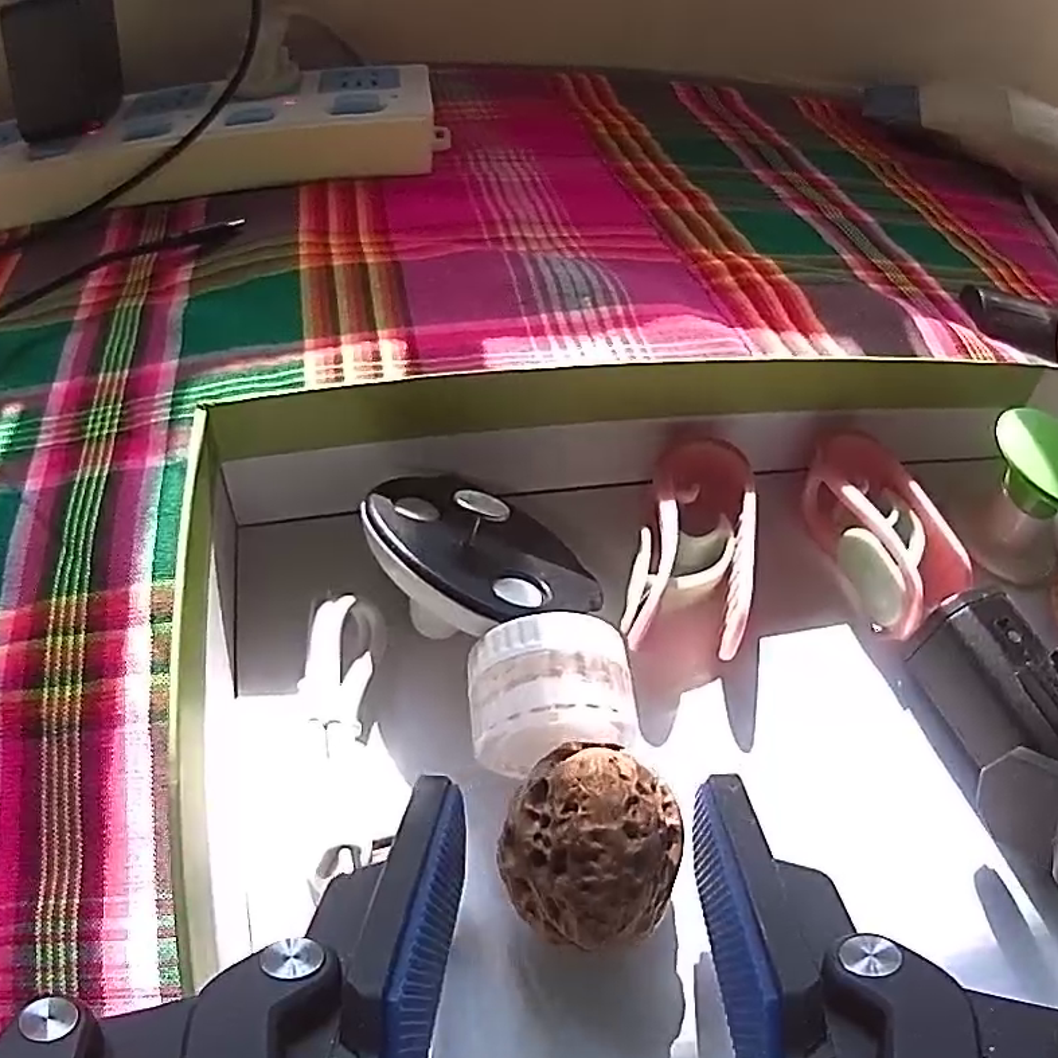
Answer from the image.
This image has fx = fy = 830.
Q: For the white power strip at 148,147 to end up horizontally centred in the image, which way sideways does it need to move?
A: right
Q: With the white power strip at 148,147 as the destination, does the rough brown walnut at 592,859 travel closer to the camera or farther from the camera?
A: farther
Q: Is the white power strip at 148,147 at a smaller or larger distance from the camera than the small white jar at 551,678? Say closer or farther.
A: farther
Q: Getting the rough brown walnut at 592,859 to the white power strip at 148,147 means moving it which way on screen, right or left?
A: left
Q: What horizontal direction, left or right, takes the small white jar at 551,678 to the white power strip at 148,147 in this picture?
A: left
